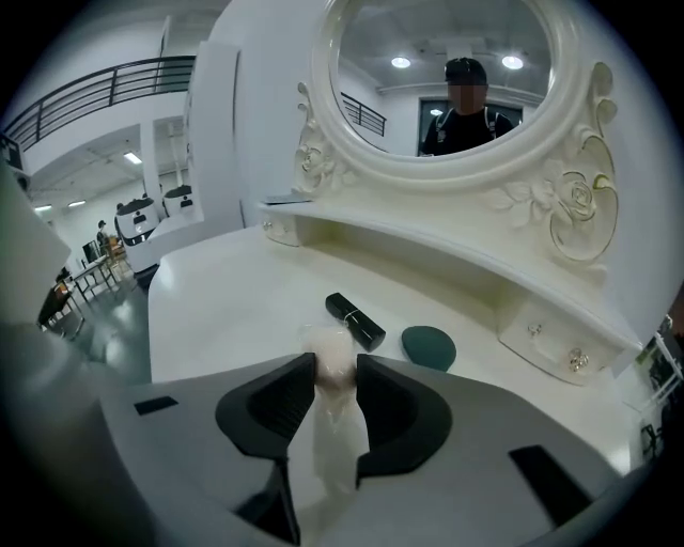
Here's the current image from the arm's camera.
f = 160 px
| camera depth of the pale pink makeup sponge at pixel (331,361) | 105 mm. |
| the surface at (407,282) depth beyond the surface at (268,313) | 62 mm. |
| the surface at (375,177) distance from the surface at (268,313) | 288 mm. |
